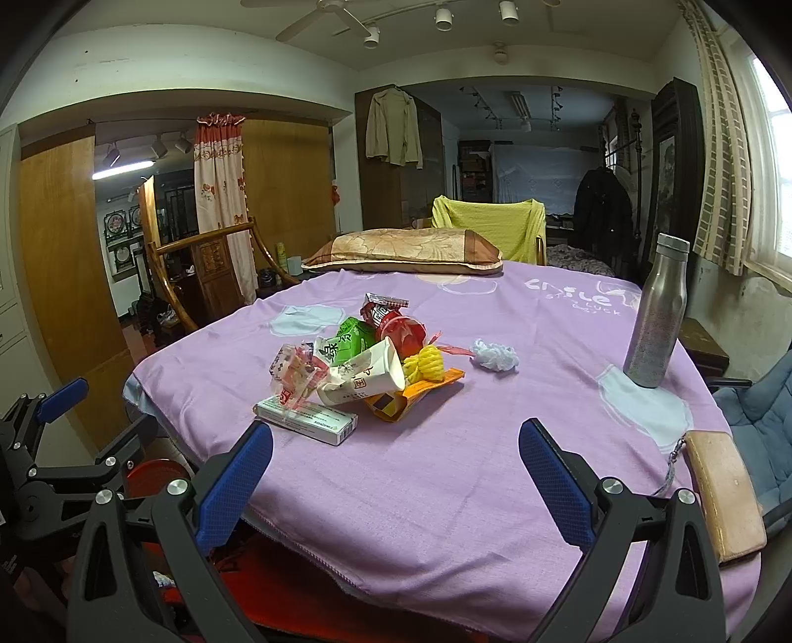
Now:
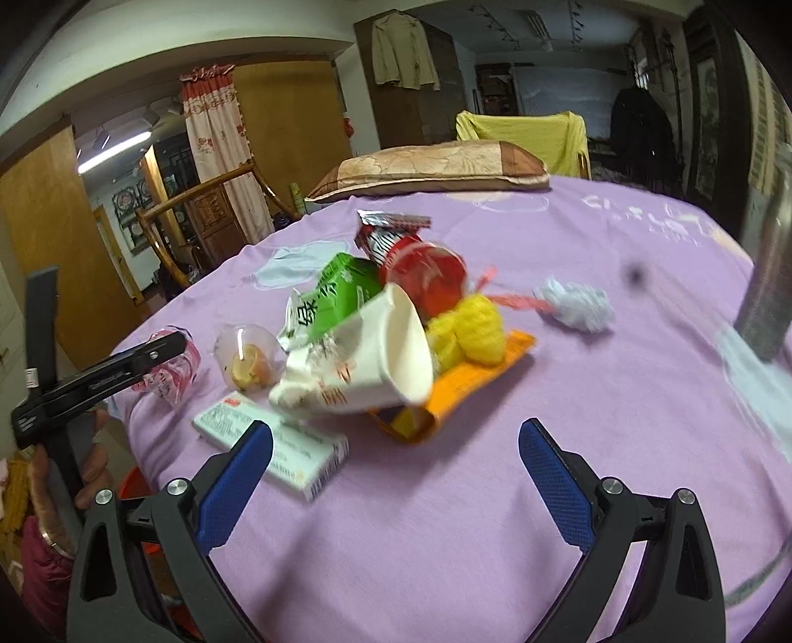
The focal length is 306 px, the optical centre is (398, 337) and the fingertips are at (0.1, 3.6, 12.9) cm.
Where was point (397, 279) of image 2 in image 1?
[387, 335]
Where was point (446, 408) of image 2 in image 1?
[412, 396]
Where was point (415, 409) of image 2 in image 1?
[398, 398]
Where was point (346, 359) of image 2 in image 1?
[366, 368]
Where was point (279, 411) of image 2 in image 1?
[321, 396]
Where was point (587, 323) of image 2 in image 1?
[498, 366]
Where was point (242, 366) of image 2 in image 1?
[288, 377]
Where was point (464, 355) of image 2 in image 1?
[422, 376]
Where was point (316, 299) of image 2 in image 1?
[337, 343]
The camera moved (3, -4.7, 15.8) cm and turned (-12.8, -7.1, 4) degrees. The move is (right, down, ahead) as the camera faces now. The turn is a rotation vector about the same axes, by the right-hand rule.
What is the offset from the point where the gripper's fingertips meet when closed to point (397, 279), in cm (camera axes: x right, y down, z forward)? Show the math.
In image 1: (387, 335)
Lens distortion: small
Corrected for the turn = (387, 335) rotated by (12.8, 7.1, -4) degrees = (423, 265)
Shift in x = 423 - 397 = 26 px
Pixels from centre = 423 - 398 = 25 px
Depth = (focal length × move right - pixels from centre × move ahead) / shift = (306 × 3 - 25 × 15.8) / 26 = (918 - 395) / 26 = 523 / 26 = 20.1 cm
Right of the camera = (x - centre x) × depth / focal length = (397 - 398) × 20.1 / 306 = -0.1 cm
Down from the camera = (y - centre y) × depth / focal length = (279 - 337) × 20.1 / 306 = -3.8 cm
From the fingertips = (right, down, depth) - fingertips = (-0.1, -3.8, 20.1) - (0.1, 3.6, 12.9) = (-0.2, -7.4, 7.2) cm
Is that point where the fingertips would close? no
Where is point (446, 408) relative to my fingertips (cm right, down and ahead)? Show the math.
In image 1: (412, 396)
Lens distortion: small
Corrected for the turn = (412, 396) rotated by (12.8, 7.1, -4) degrees = (452, 325)
Shift in y = 325 - 408 = -83 px
Pixels from centre = 325 - 337 = -12 px
Depth = (focal length × move down - pixels from centre × move ahead) / shift = (306 × (-4.7) - (-12) × 15.8) / (-83) = (-1438.2 - (-189.6)) / (-83) = -1248.6 / (-83) = 15.0 cm
Right of the camera ≈ 2.5 cm
Down from the camera ≈ 3.6 cm
From the fingertips = (right, down, depth) - fingertips = (2.5, 3.6, 15.0) - (0.1, 3.6, 12.9) = (2.4, 0.0, 2.1) cm
Is that point where the fingertips would close? no
